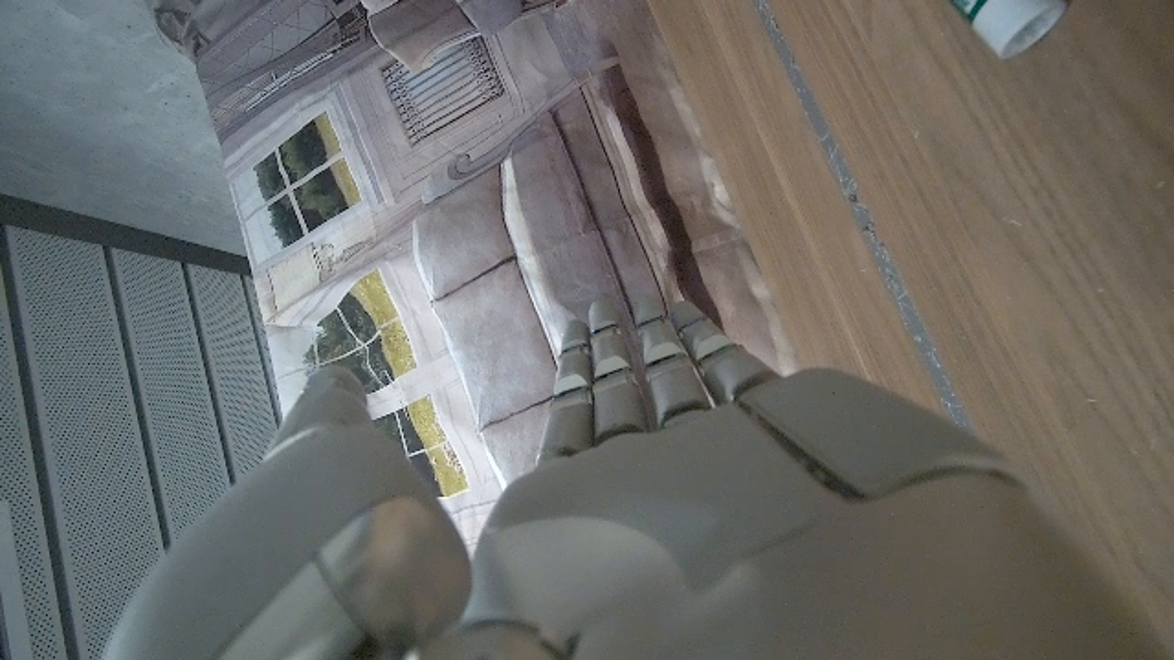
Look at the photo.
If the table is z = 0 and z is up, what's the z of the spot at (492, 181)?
Approximately 303 millimeters
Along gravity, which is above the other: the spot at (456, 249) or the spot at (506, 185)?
The spot at (456, 249)
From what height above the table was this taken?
Approximately 177 millimeters
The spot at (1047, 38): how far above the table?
Approximately 0 millimeters
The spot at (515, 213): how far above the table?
Approximately 283 millimeters
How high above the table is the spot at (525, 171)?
Approximately 253 millimeters
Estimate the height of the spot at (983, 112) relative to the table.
Approximately 0 millimeters
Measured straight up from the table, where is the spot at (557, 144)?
Approximately 197 millimeters
